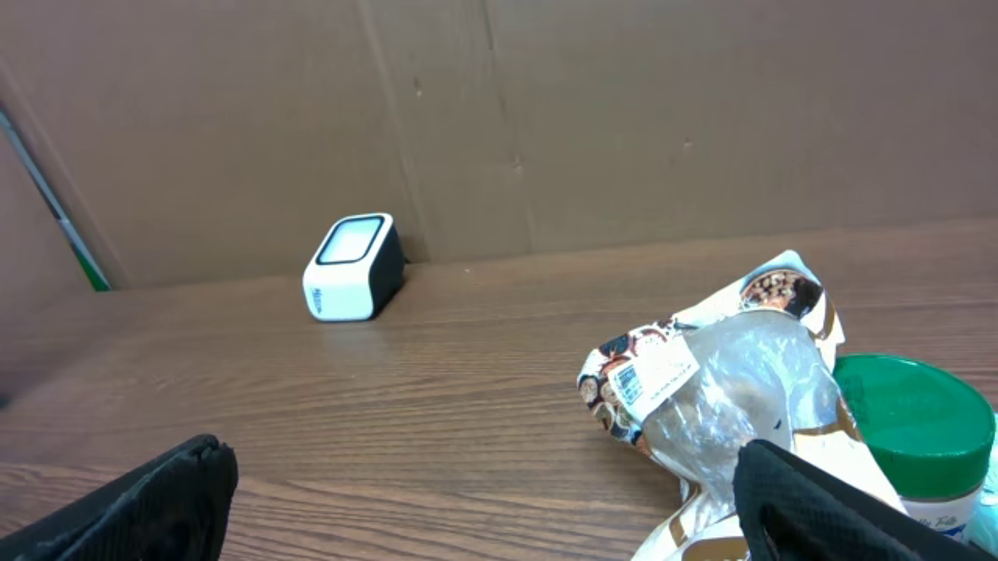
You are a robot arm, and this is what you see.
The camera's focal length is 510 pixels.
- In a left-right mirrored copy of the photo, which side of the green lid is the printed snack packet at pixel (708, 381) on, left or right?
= right
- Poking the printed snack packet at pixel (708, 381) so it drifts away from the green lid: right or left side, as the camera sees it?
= right
